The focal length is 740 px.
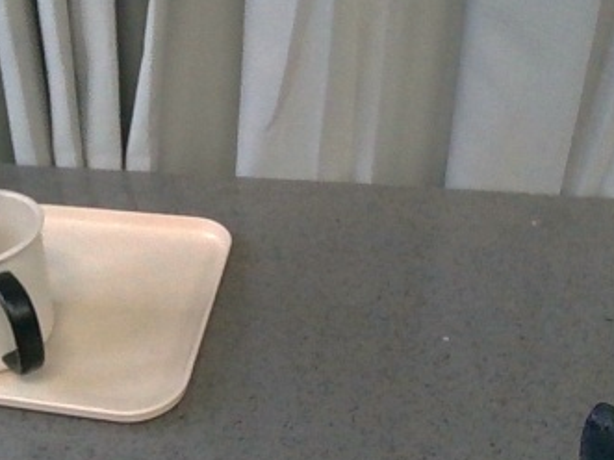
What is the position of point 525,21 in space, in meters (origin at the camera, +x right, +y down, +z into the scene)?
(0.161, -0.155, 0.579)

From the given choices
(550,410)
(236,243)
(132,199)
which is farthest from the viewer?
(132,199)

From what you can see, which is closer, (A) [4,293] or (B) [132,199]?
(A) [4,293]

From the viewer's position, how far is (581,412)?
0.444 metres

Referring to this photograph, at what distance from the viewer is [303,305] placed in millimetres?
524

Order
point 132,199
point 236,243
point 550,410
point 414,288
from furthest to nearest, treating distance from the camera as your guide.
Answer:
1. point 132,199
2. point 236,243
3. point 414,288
4. point 550,410

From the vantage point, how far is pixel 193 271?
0.556 meters

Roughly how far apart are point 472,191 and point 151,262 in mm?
303

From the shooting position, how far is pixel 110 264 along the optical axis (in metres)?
0.559

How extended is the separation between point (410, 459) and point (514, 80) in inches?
13.07

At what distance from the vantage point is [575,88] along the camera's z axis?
601mm

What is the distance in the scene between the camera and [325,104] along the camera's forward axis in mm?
623

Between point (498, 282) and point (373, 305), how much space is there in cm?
10.0

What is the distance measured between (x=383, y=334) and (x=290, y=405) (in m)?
0.094

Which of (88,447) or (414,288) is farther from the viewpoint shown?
(414,288)

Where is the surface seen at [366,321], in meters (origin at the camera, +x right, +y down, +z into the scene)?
(0.039, 0.063, 0.510)

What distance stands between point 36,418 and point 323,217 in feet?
1.018

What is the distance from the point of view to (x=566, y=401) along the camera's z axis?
0.452 meters

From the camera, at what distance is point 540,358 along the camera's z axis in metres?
0.486

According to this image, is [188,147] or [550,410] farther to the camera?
[188,147]

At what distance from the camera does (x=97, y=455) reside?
39.0 cm

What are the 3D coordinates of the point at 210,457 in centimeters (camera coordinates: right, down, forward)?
(-5.3, 12.4, 39.5)

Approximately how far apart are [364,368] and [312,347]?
0.037 meters
